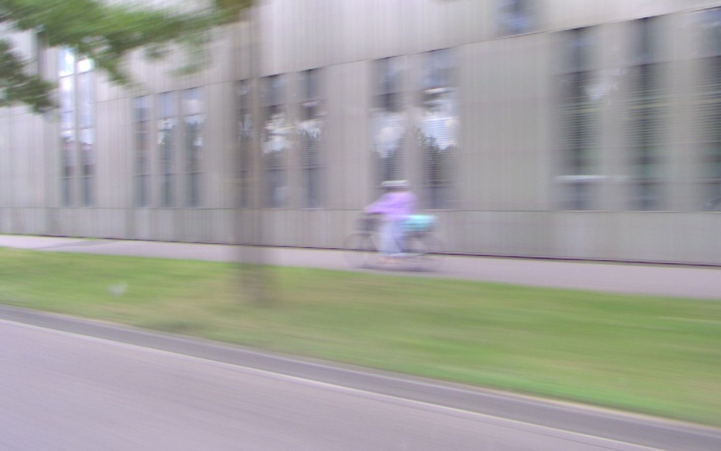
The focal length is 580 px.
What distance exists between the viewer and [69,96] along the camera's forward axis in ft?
75.5

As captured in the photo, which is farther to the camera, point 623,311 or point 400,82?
point 400,82

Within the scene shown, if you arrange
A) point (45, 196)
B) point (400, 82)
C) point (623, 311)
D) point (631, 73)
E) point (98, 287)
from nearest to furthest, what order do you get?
point (623, 311), point (98, 287), point (631, 73), point (400, 82), point (45, 196)

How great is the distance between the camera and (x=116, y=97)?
21152 mm

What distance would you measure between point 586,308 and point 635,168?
16.1ft

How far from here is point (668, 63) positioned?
10.5m

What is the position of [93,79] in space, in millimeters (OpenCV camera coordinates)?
(-9710, -5155, 21857)

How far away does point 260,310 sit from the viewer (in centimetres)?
738

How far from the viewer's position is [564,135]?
11985 millimetres

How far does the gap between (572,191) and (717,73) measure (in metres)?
3.41

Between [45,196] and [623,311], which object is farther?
[45,196]

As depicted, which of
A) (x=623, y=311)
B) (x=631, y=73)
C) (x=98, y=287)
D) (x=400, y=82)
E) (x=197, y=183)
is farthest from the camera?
(x=197, y=183)

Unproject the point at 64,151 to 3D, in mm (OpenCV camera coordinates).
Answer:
(-11409, -2809, 23376)

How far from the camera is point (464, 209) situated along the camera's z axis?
13.3 metres

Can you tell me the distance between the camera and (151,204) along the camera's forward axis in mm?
20085

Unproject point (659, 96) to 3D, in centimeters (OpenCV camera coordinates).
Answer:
(589, -243, 1086)

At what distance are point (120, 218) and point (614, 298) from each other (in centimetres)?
1805

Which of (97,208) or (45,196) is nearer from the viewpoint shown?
(97,208)

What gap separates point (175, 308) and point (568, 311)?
5137mm

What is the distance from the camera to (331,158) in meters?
15.5

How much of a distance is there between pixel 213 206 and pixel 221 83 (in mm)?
3669

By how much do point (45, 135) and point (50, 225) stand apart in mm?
3457

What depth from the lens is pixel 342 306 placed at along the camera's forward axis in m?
7.80
